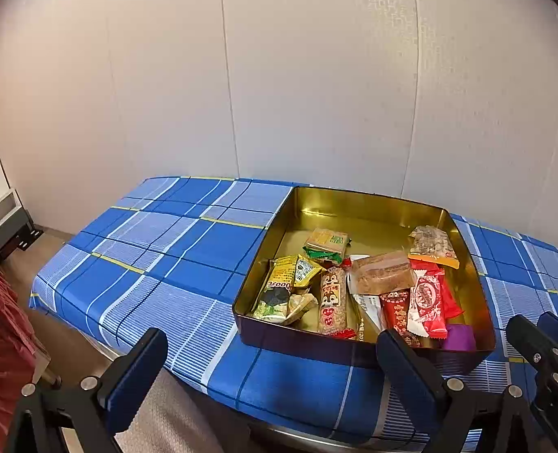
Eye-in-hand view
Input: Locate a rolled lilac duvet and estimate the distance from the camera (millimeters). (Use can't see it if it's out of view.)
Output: can't see it
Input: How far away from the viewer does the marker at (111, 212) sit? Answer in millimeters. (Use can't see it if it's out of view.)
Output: can't see it
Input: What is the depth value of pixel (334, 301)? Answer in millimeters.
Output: 251 mm
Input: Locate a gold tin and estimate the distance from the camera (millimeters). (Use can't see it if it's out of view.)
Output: (367, 212), 418 mm
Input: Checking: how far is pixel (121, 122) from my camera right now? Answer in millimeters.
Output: 617 mm
